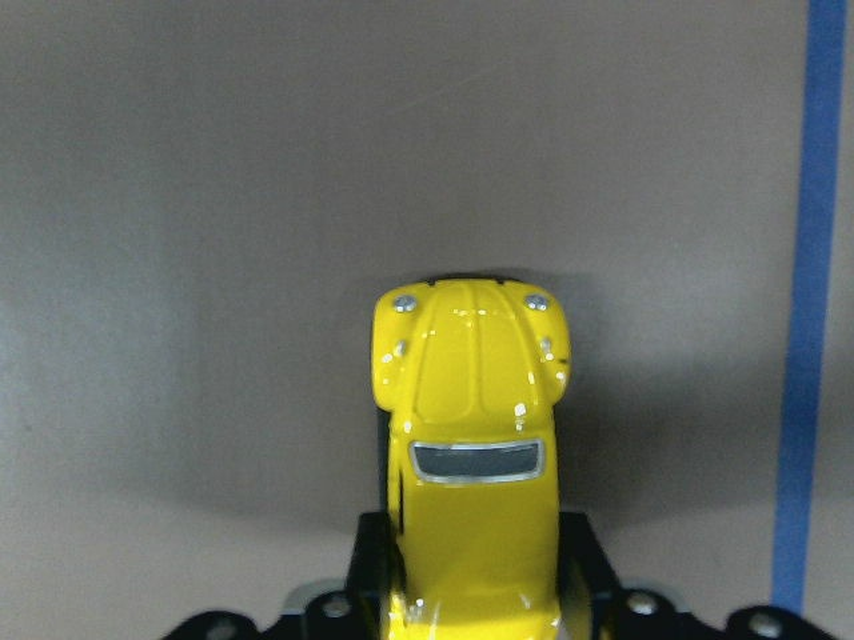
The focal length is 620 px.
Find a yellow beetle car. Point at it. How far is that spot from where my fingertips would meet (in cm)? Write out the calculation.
Where the fingertips would meet: pixel (478, 543), depth ~ 16.0 cm
Yellow beetle car: pixel (470, 354), depth ~ 14.0 cm
Forward = object depth - fingertip depth = 14.0 - 16.0 = -2.0 cm
Right of the fingertips ~ -0.3 cm
Down from the fingertips ~ -5.1 cm
Straight-line distance = sqrt(forward**2 + right**2 + down**2) = sqrt((-2.0)**2 + (-0.3)**2 + (-5.1)**2) = 5.5 cm
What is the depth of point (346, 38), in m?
0.160
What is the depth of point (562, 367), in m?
0.145
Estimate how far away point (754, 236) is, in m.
0.170
